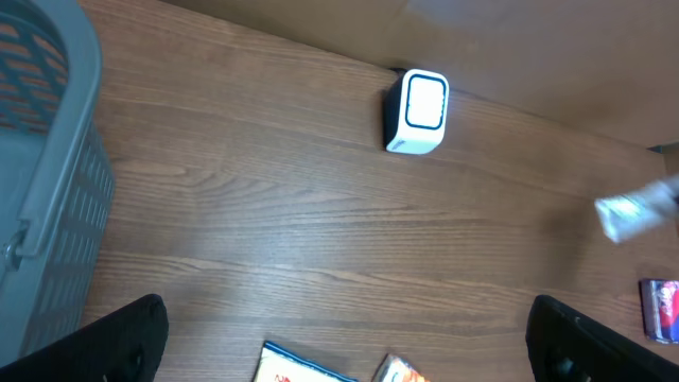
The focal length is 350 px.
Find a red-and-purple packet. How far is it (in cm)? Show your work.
Location: (659, 290)
Edge pixels: (659, 279), (659, 342)
Size in the image = 342 − 279 = 63 px
True size ≈ 13.3 cm
Distance from the camera = focal length × true size / size in the image = 350 × 13.3 / 63 = 73.9 cm
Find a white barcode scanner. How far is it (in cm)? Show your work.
Location: (416, 100)
Edge pixels: (410, 153), (419, 70)
Size in the image = √((419 − 410)² + (153 − 70)²) = 83 px
True size ≈ 13.6 cm
Distance from the camera = focal length × true size / size in the image = 350 × 13.6 / 83 = 57.3 cm
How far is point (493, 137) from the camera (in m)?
0.713
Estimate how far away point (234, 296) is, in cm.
46.9
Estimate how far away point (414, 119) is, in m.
0.556
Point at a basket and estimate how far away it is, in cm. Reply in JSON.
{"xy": [55, 165], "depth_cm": 20.1}
